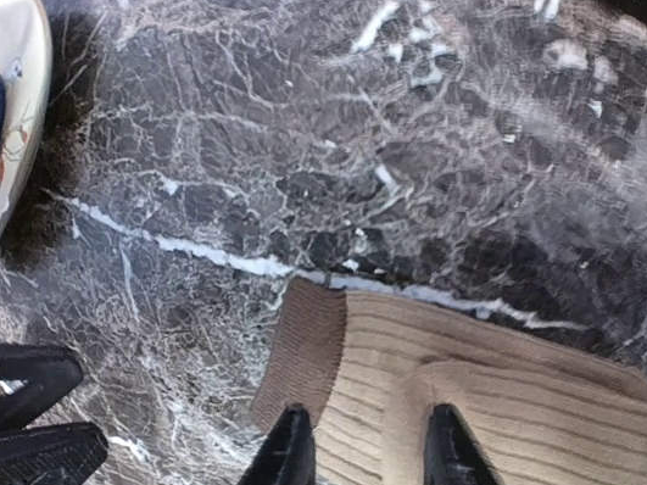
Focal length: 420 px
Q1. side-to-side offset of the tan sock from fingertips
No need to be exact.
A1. right: 85mm

